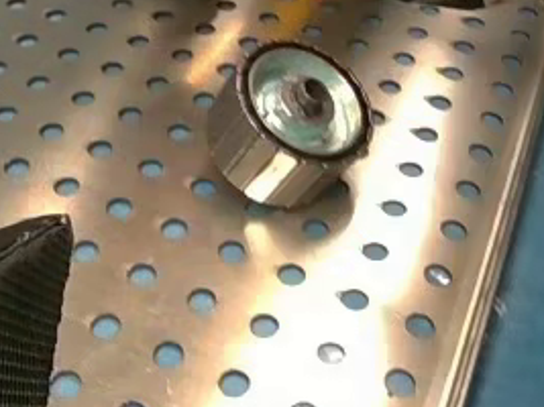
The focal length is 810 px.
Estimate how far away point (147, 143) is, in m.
0.205
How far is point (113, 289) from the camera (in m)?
0.172
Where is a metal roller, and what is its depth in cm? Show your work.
Position in the image: (290, 117)
Opposite edges: (230, 181), (344, 67)
Span in pixels = sqrt((344 - 230)**2 + (181 - 67)**2) = 161 px
True span ~ 3.8 cm
Distance = focal length * true span / span in pixels = 810 * 3.8 / 161 = 19.1 cm
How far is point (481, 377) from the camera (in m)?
0.162
